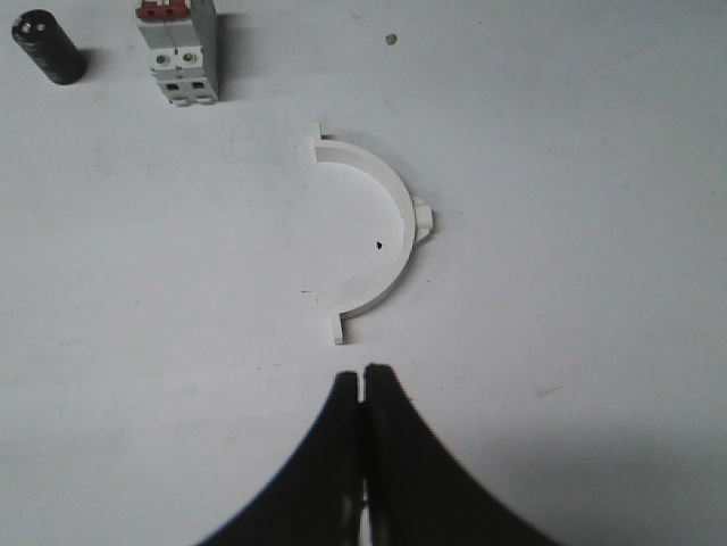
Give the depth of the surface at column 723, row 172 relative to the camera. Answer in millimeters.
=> 394 mm
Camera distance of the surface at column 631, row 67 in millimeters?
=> 422 mm
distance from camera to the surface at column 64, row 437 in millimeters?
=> 340 mm
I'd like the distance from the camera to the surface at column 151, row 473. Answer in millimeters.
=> 333 mm
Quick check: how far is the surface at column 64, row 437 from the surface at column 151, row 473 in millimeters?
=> 59 mm
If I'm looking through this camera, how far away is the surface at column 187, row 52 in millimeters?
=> 378 mm
